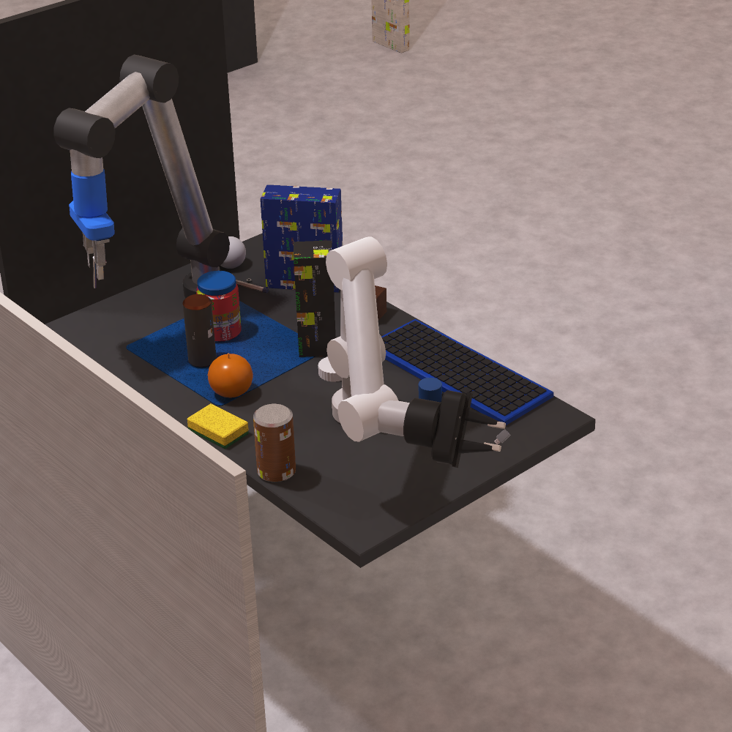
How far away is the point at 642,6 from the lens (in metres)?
6.343

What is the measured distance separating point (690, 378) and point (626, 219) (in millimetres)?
877

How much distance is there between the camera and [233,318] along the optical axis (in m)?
3.057

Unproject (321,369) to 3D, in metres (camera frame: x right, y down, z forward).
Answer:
(-0.082, 0.006, 2.958)

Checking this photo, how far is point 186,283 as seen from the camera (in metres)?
3.198

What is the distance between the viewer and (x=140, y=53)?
3.175 m

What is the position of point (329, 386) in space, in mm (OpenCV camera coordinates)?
(-67, 37, 2945)

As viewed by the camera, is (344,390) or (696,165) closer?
(344,390)

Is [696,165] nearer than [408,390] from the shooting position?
No

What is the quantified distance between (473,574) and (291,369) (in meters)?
0.778

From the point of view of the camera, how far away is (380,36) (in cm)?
604.4

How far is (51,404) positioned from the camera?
104.70 inches

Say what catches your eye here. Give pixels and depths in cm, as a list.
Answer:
- can (199, 330): 295.4 cm

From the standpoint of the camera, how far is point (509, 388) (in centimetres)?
289.6

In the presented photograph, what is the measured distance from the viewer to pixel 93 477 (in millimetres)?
2642

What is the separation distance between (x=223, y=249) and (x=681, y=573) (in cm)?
123.3

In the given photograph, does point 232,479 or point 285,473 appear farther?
point 285,473

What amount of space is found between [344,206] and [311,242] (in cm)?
203.4
